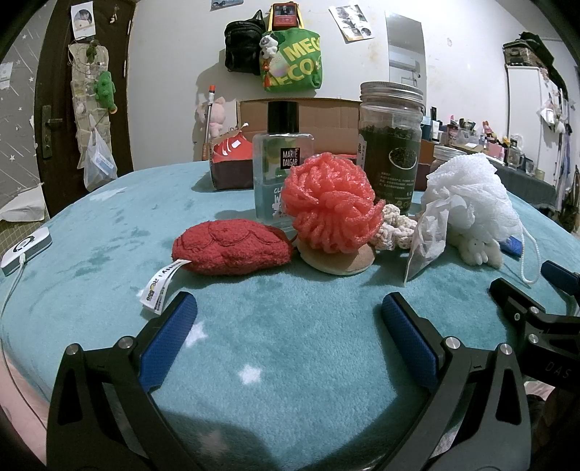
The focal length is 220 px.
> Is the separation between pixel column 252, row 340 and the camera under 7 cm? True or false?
false
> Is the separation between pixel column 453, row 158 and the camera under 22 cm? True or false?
true
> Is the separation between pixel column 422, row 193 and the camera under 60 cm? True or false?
true
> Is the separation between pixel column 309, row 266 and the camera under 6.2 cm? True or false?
false
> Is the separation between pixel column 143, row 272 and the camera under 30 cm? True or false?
true
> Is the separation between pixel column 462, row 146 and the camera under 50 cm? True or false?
false
